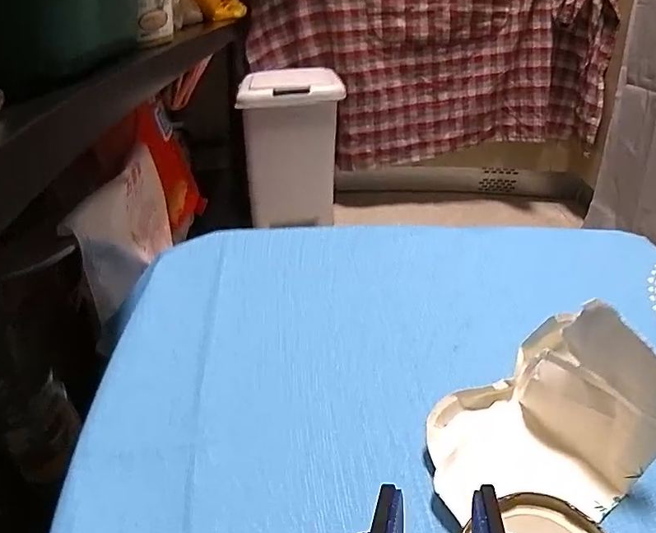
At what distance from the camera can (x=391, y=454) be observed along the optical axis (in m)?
0.235

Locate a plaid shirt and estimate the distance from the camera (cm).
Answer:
[439,18], 98.8 cm

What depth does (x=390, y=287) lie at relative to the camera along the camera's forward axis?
0.361 m

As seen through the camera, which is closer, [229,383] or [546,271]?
[229,383]

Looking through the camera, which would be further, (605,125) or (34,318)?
(605,125)

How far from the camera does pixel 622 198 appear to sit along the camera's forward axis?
93.3cm

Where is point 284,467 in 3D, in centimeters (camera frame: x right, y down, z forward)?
(-2.4, 9.5, 23.0)

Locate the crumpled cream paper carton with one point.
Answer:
[571,405]

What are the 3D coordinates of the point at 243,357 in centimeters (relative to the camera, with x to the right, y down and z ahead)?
(-5.2, 5.3, 30.2)

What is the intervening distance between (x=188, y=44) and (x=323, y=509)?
1.864 feet

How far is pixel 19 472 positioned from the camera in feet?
1.137

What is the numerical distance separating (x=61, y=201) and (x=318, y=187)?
0.588m

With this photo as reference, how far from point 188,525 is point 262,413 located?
0.076 metres

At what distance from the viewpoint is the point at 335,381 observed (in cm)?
28.1

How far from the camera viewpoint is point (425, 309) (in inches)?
13.32

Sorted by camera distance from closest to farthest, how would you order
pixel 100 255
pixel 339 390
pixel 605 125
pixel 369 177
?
1. pixel 339 390
2. pixel 100 255
3. pixel 605 125
4. pixel 369 177

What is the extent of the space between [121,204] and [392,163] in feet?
2.465

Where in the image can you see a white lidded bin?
[289,146]

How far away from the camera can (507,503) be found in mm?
190

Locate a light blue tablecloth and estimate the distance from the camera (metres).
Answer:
(275, 372), 0.288 metres

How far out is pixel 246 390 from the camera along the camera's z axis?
0.910ft
